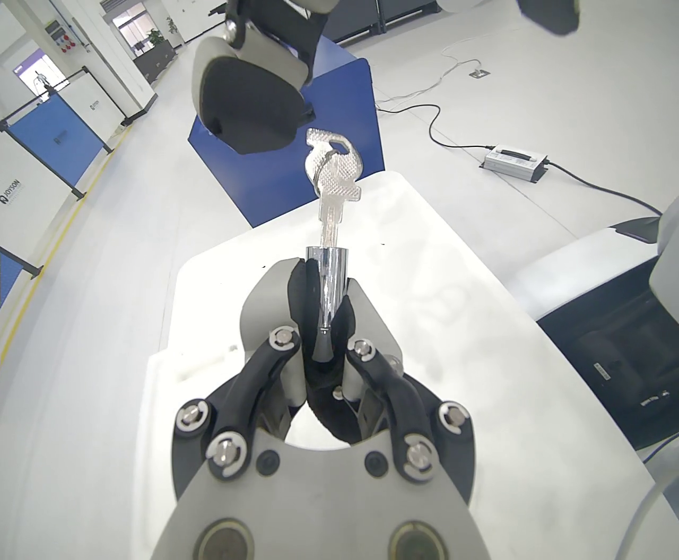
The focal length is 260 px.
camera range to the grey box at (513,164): 1207 millimetres.
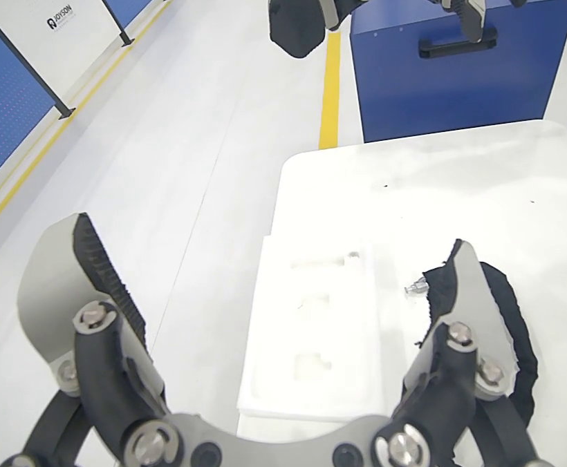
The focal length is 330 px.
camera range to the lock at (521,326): 442 millimetres.
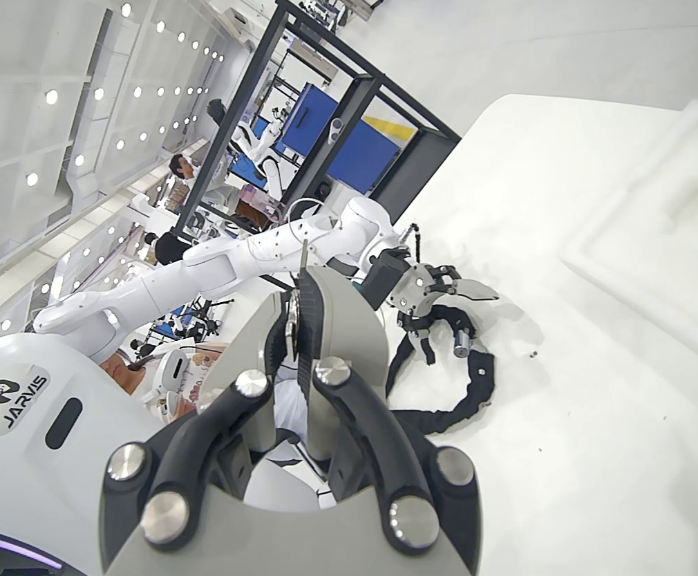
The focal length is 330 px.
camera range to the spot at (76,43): 3251 millimetres.
